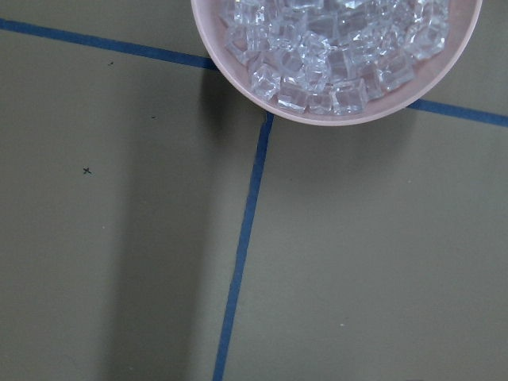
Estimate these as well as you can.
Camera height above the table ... 36.3 cm.
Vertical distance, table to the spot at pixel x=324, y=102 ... 5.4 cm.
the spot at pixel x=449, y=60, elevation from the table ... 9.2 cm.
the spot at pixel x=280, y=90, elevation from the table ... 5.8 cm.
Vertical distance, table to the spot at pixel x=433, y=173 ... 0.0 cm.
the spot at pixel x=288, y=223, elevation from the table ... 0.0 cm.
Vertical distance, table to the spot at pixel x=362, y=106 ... 6.0 cm.
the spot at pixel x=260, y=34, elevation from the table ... 5.9 cm.
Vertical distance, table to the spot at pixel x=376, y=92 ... 5.6 cm.
